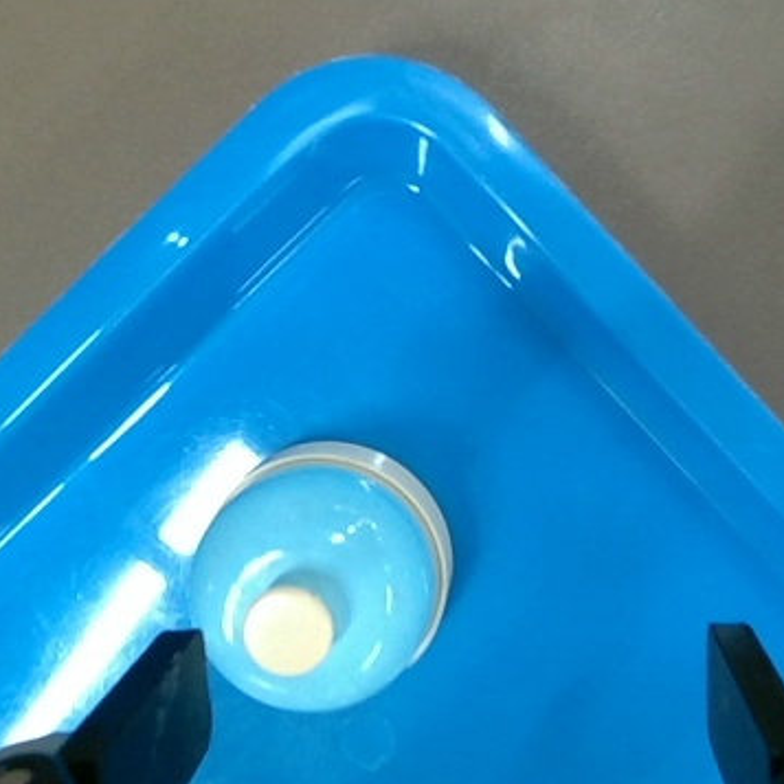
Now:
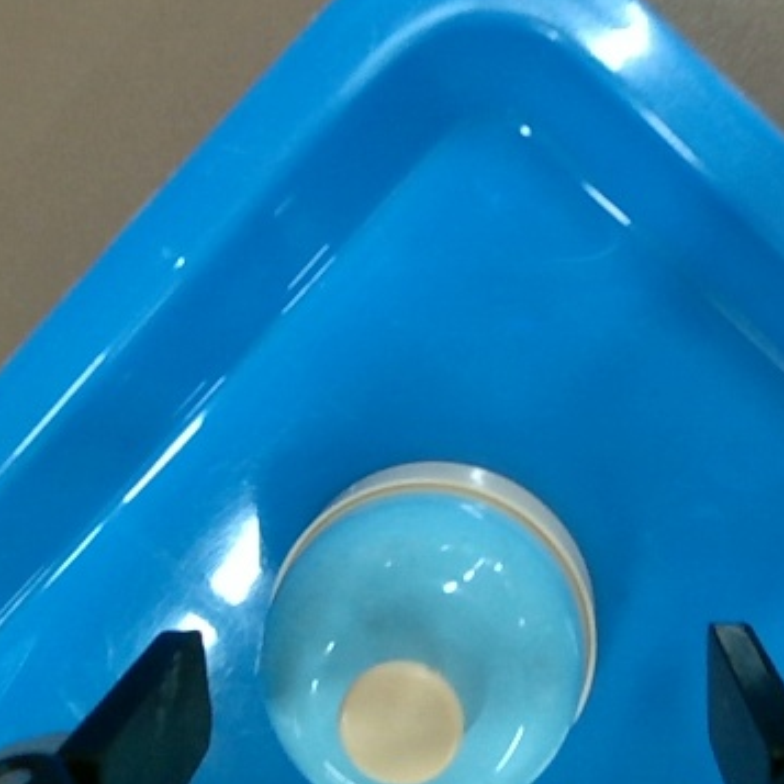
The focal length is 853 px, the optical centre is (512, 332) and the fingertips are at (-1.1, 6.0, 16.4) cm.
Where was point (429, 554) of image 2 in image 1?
[324, 511]
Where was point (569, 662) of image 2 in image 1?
[421, 598]
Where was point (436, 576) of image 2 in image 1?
[326, 528]
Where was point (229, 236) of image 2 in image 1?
[191, 257]
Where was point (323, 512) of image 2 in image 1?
[249, 474]
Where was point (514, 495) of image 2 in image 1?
[397, 473]
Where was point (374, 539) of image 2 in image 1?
[284, 497]
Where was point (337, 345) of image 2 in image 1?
[268, 346]
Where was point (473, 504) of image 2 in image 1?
[362, 477]
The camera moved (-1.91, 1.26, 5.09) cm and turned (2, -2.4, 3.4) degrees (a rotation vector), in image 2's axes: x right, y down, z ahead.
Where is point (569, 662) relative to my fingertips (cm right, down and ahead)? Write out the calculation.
Same point in image 1: (421, 598)
Lens distortion: small
Without the rotation = (421, 598) rotated by (-2, 2.4, -3.4) degrees = (473, 634)
Disparity in x = 473 − 569 = -96 px
Pixels from centre = 473 − 512 = -39 px
Depth = (focal length × move right − pixels from centre × move ahead) / disparity = (853 × (-1.91) − (-39) × 5.09) / (-96) = (-1629.23 − (-198.51)) / (-96) = -1430.72 / (-96) = 14.9 cm
Right of the camera = (x − centre x) × depth / focal length = (569 − 512) × 14.9 / 853 = 1.0 cm
Down from the camera = (y − centre y) × depth / focal length = (662 − 332) × 14.9 / 853 = 5.8 cm
Offset = (right, down, depth) − fingertips = (1.0, 5.8, 14.9) − (-1.1, 6.0, 16.4) = (2.1, -0.2, -1.5) cm
Would closing now pinch that exact spot? maybe
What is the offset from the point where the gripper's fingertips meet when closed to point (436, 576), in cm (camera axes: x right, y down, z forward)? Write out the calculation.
Same point in image 1: (326, 528)
Lens distortion: small
Without the rotation = (326, 528) rotated by (-2, 2.4, -3.4) degrees = (374, 568)
Disparity in x = 374 − 436 = -62 px
Pixels from centre = 374 − 512 = -138 px
Depth = (focal length × move right − pixels from centre × move ahead) / disparity = (853 × (-1.91) − (-138) × 5.09) / (-62) = (-1629.23 − (-702.42)) / (-62) = -926.81 / (-62) = 14.9 cm
Right of the camera = (x − centre x) × depth / focal length = (436 − 512) × 14.9 / 853 = -1.3 cm
Down from the camera = (y − centre y) × depth / focal length = (576 − 332) × 14.9 / 853 = 4.3 cm
Offset = (right, down, depth) − fingertips = (-1.3, 4.3, 14.9) − (-1.1, 6.0, 16.4) = (-0.2, -1.7, -1.5) cm
Would closing now pinch that exact spot? no
